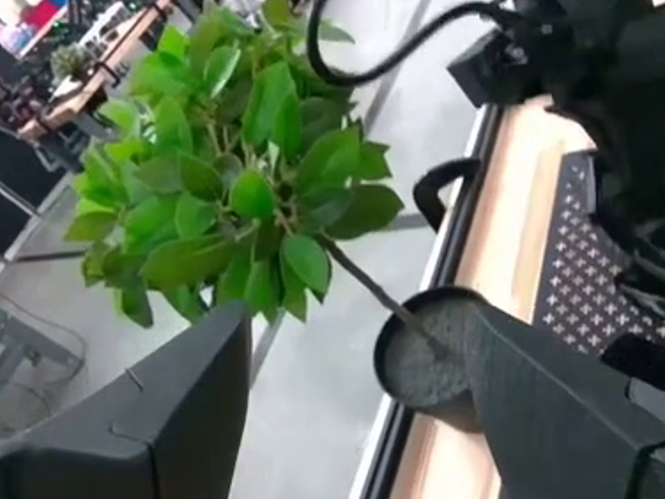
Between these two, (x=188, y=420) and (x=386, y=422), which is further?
(x=386, y=422)

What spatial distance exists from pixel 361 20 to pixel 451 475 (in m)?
3.542

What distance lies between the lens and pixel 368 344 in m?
1.880

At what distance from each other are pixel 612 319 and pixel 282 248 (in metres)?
0.239

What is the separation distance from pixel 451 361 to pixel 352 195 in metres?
0.261

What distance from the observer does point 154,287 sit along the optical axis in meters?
0.288

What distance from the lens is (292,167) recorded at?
296 millimetres

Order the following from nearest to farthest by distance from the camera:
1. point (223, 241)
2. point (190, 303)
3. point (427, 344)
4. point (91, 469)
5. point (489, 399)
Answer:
point (91, 469)
point (489, 399)
point (223, 241)
point (190, 303)
point (427, 344)

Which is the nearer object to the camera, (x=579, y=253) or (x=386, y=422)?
(x=579, y=253)

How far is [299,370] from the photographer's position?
6.563 feet

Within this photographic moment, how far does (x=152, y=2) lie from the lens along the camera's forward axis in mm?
3450

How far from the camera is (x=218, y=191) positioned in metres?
0.285

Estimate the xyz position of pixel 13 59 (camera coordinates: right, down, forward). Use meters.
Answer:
(-2.249, -1.338, 3.901)

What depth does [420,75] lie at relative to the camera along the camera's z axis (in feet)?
9.135

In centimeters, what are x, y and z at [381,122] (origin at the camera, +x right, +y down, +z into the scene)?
(22.9, -60.4, 272.1)

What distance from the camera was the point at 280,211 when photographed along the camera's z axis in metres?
0.290

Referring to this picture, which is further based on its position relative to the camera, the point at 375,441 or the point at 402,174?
the point at 402,174

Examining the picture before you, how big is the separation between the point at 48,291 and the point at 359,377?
9.385ft

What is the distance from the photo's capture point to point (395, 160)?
8.059 ft

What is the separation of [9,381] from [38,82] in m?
1.733

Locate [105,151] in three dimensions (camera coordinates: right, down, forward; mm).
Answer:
(-139, -60, 343)

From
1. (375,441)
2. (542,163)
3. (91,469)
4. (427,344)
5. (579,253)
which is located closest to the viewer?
(91,469)

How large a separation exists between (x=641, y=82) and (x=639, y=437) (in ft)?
0.938
